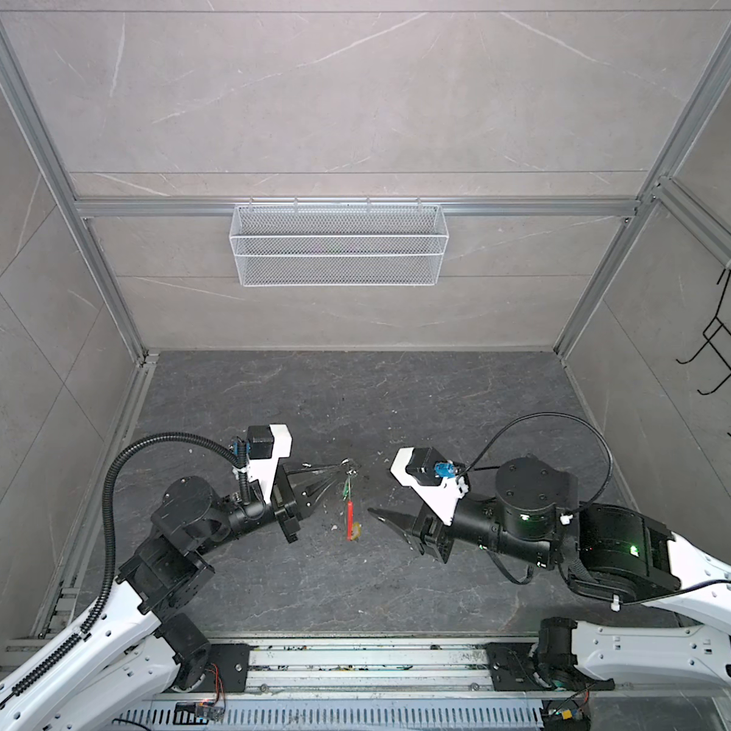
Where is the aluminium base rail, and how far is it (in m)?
(278, 666), 0.765 m
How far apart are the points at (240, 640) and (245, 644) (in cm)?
1.2
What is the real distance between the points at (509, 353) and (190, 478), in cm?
100.0
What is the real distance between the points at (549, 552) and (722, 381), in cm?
59.5
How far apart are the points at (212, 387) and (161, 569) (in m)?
0.687
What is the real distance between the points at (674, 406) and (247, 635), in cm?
94.3
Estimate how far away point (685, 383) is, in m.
0.859
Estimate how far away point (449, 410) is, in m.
1.105
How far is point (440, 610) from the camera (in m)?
0.813
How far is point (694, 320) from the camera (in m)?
0.828
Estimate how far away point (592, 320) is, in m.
1.158
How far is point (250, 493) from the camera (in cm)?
53.4
